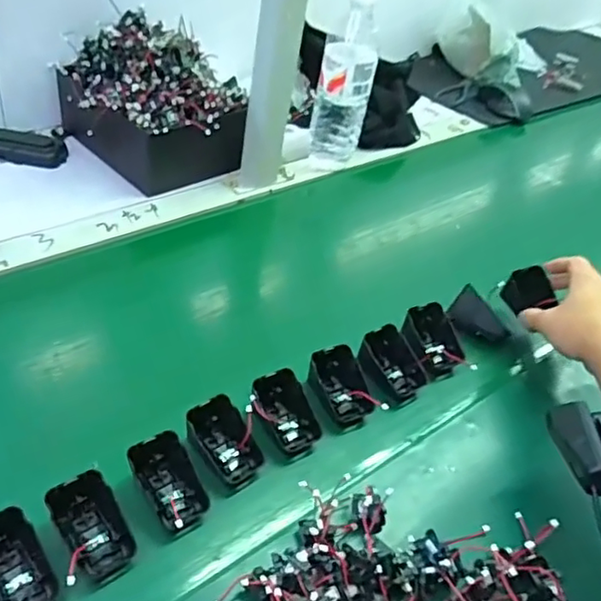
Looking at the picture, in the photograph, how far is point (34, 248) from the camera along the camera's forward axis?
0.63 metres

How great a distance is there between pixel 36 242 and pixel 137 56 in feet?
0.93

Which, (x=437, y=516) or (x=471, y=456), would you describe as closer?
(x=437, y=516)

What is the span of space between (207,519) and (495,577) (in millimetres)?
217

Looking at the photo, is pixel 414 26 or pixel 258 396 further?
pixel 414 26

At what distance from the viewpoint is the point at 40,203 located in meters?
0.72

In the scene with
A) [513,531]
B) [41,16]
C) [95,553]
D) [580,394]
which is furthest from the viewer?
[41,16]

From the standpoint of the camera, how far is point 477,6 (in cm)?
124.3

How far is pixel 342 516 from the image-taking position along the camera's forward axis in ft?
1.50

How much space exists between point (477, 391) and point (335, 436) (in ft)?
0.56

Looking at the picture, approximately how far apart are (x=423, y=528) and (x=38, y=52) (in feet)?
2.47

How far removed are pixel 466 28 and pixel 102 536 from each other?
1.21 metres

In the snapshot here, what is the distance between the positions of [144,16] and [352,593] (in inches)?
30.27

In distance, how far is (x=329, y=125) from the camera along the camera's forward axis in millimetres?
851

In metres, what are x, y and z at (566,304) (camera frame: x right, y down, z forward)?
(0.241, 0.007, 0.567)

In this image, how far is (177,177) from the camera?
0.74 m

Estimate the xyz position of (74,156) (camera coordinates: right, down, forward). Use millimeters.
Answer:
(-318, -200, 818)

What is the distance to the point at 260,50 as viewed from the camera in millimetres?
733

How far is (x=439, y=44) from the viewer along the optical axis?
1334 millimetres

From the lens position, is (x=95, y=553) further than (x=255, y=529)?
No

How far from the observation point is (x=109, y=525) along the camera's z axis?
1.316 ft

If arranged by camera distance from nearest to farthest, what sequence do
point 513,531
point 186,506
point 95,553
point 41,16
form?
point 95,553 → point 186,506 → point 513,531 → point 41,16

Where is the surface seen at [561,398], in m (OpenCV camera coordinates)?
(0.262, 0.102, 0.617)
